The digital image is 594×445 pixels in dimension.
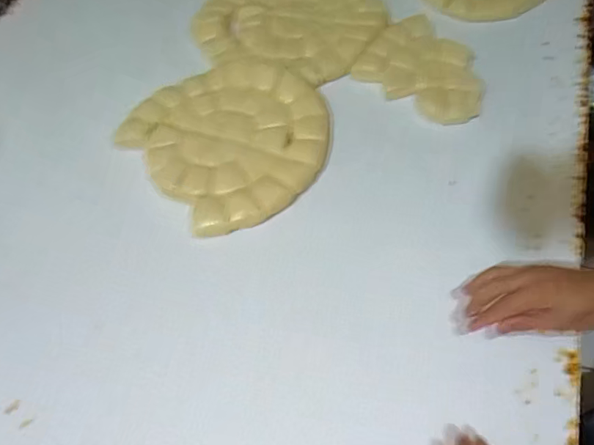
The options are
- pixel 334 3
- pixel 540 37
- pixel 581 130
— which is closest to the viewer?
pixel 581 130

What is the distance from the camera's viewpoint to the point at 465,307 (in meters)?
0.501

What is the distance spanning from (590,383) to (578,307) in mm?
938

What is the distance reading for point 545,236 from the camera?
0.528 meters

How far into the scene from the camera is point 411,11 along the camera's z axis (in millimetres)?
754

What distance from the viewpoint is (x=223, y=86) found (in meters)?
0.694

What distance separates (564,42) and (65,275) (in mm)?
883

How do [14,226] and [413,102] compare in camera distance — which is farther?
[14,226]

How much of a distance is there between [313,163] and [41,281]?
18.76 inches

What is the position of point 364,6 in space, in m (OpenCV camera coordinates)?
(0.116, -0.365, 0.747)

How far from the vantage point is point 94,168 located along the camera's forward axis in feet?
2.570

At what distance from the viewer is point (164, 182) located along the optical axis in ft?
2.077

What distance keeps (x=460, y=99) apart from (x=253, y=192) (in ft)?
1.062

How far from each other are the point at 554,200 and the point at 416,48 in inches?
12.50

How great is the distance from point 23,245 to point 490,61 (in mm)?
781

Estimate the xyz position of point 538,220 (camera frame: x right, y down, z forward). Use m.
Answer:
(0.308, -0.003, 0.544)

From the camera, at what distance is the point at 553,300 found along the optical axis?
0.446 m

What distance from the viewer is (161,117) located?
0.686 meters

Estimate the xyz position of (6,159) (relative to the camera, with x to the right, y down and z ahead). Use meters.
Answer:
(-0.436, -0.101, 0.776)

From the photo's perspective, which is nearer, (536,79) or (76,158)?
(536,79)

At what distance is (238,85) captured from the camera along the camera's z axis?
2.268ft

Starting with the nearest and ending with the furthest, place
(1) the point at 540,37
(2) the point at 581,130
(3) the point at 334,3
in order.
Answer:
(2) the point at 581,130, (1) the point at 540,37, (3) the point at 334,3

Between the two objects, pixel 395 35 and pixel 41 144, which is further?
pixel 41 144
